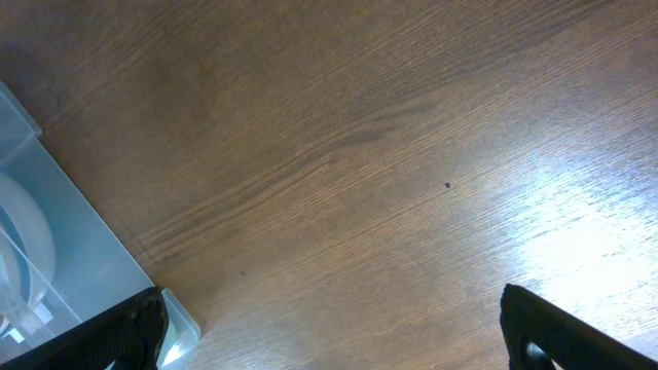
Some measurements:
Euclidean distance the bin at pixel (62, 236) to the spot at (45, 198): 2 inches
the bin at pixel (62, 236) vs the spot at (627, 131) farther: The bin at pixel (62, 236)
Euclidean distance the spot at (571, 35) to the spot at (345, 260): 11 inches
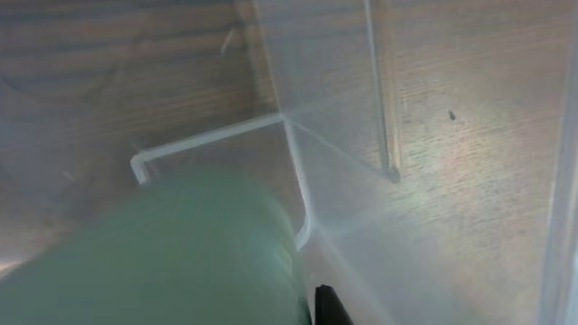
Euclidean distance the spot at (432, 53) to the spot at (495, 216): 5 inches
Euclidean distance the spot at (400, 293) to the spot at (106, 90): 8 inches
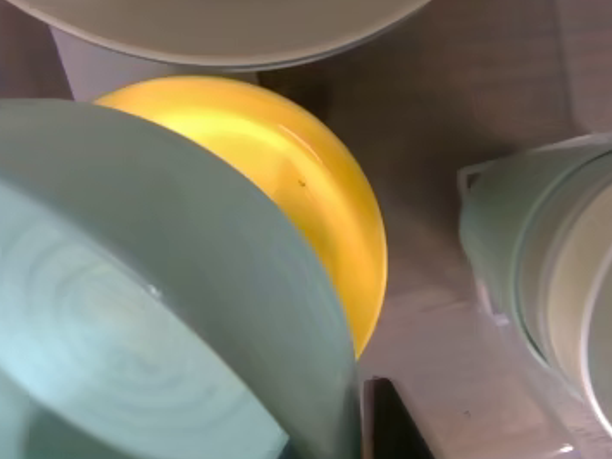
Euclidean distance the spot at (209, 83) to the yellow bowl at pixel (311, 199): 2 inches
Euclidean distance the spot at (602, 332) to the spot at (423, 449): 3 inches
